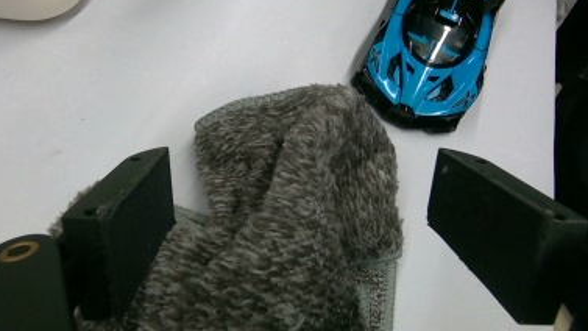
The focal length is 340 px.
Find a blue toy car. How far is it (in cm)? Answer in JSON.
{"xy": [417, 78], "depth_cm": 19.2}
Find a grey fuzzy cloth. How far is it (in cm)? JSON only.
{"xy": [276, 264], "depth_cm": 9.1}
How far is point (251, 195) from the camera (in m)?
0.130
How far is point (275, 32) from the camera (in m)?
0.225
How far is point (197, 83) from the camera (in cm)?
20.0
